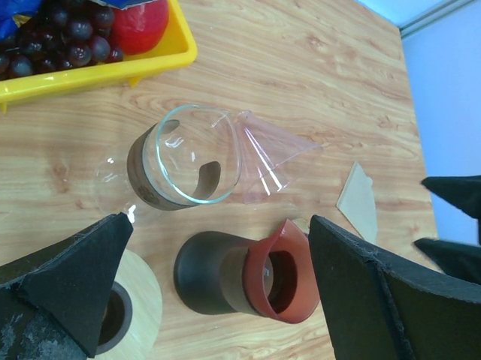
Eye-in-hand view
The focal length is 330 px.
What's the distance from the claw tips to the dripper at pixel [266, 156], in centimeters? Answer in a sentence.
Distance from the claw tips to the dripper at pixel [266, 156] is estimated at 32.0 cm.
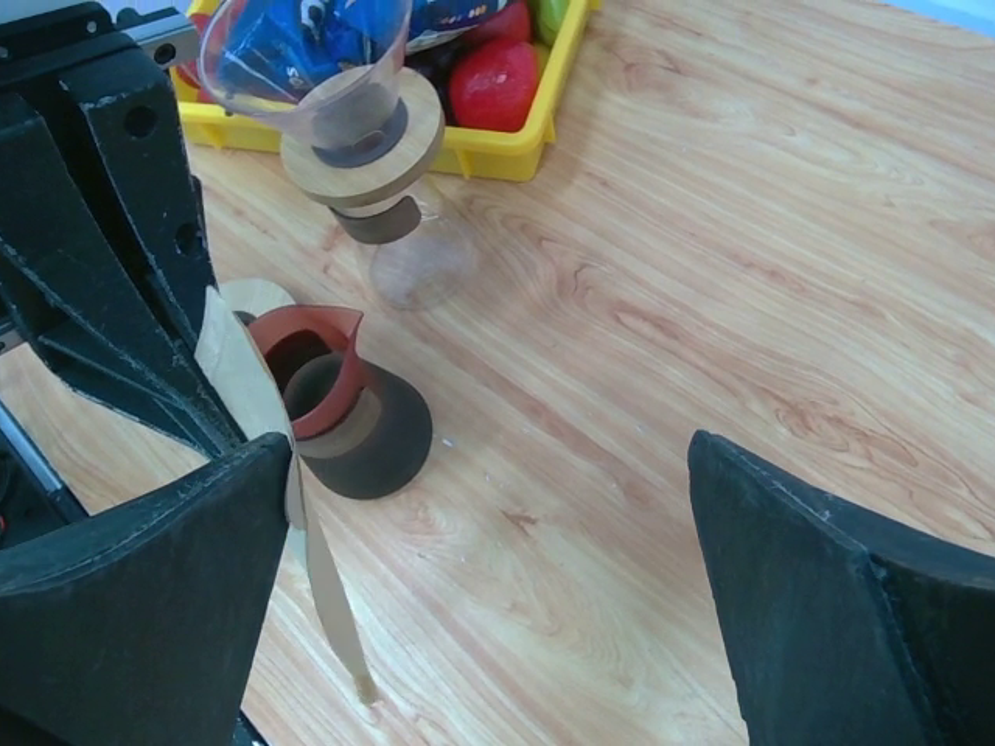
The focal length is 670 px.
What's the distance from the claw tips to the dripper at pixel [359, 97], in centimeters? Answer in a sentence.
Distance from the claw tips to the dripper at pixel [359, 97] is estimated at 26.7 cm.
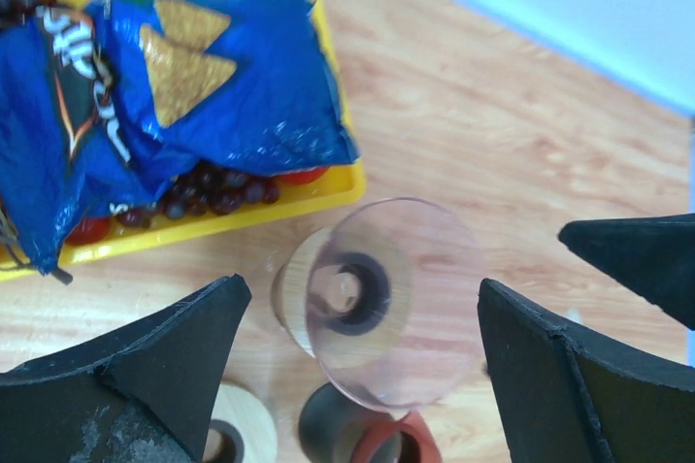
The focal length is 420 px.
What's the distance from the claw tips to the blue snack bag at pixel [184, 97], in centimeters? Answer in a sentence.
Distance from the claw tips to the blue snack bag at pixel [184, 97] is estimated at 22.1 cm.
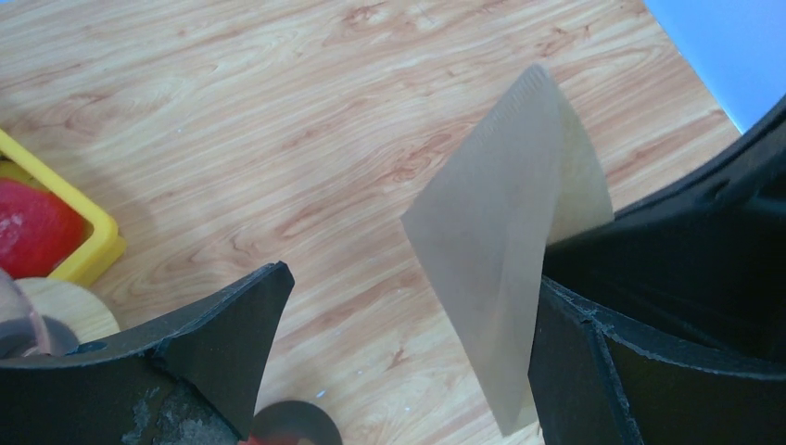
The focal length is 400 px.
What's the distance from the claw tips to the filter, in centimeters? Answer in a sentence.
Distance from the claw tips to the filter is estimated at 4.2 cm.
